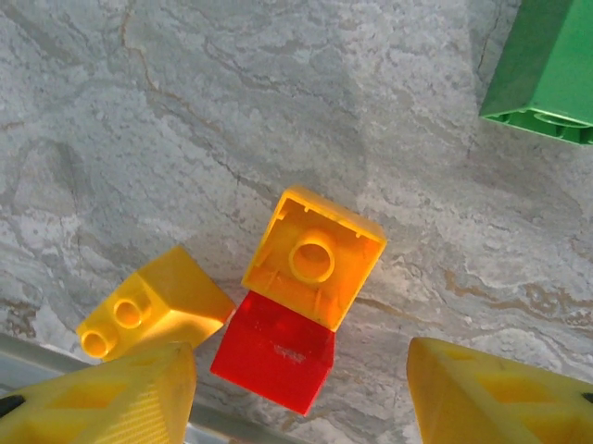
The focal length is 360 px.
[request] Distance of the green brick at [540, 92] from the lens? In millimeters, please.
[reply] 78
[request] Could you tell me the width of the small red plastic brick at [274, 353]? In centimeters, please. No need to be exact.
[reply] 3
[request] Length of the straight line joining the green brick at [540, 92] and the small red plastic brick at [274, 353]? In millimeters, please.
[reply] 91
